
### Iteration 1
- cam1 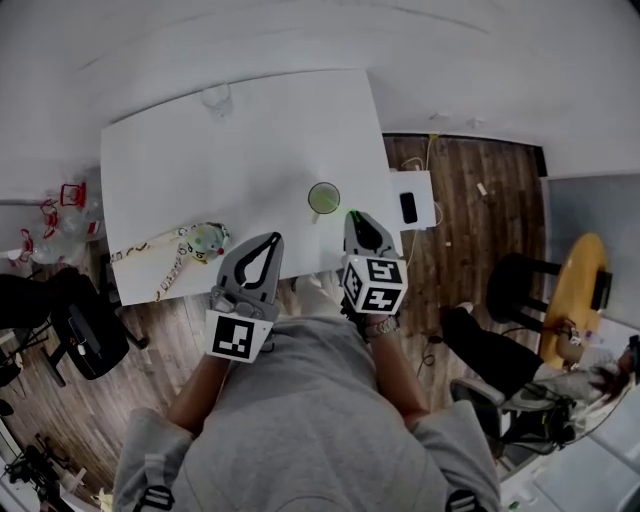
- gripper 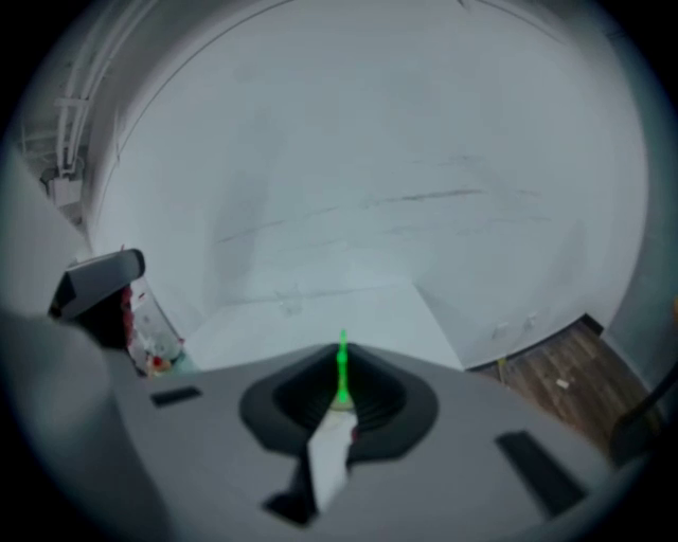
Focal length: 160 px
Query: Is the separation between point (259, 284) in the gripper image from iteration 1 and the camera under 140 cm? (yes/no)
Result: Yes.
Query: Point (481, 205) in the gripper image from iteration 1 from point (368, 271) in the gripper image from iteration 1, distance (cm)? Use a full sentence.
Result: Point (481, 205) in the gripper image from iteration 1 and point (368, 271) in the gripper image from iteration 1 are 47.4 cm apart.

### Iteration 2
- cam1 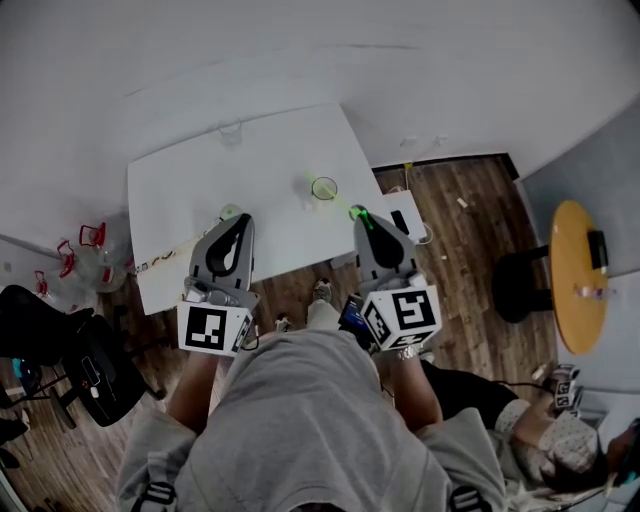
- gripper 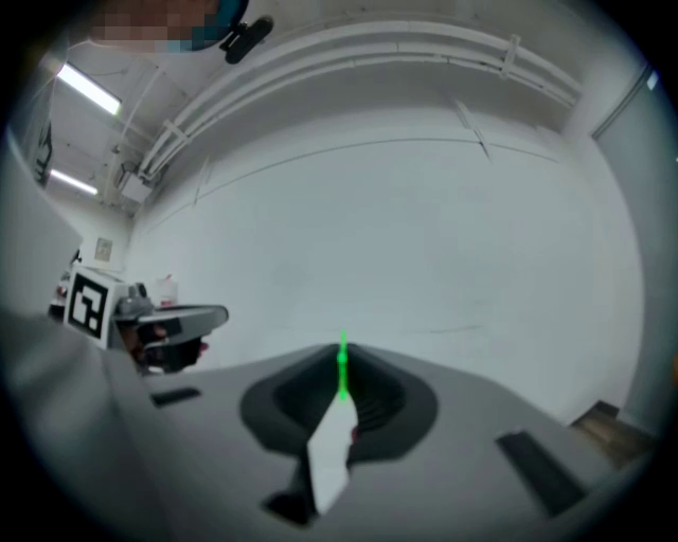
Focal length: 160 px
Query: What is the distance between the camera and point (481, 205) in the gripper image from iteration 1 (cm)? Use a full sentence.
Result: The camera is separated from point (481, 205) in the gripper image from iteration 1 by 42.9 cm.
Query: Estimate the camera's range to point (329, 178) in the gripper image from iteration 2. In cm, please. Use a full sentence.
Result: Seen from the camera, point (329, 178) in the gripper image from iteration 2 lies at a depth of 83.5 cm.
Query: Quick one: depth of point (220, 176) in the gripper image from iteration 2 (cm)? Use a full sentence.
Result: Measured from the camera, point (220, 176) in the gripper image from iteration 2 is 112.5 cm away.
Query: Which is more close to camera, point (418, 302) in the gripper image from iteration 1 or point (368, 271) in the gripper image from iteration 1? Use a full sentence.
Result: Looking at point (418, 302) in the gripper image from iteration 1 and point (368, 271) in the gripper image from iteration 1, the camera sits closer to point (418, 302) in the gripper image from iteration 1.
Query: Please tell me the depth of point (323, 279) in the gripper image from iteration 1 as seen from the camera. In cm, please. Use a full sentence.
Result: The camera is separated from point (323, 279) in the gripper image from iteration 1 by 61.3 cm.
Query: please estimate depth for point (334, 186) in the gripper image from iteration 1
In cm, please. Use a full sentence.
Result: Point (334, 186) in the gripper image from iteration 1 lies at roughly 47.6 cm from the camera.
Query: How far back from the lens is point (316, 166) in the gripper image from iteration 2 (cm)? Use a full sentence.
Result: Point (316, 166) in the gripper image from iteration 2 has a depth from the camera of 87.1 cm.
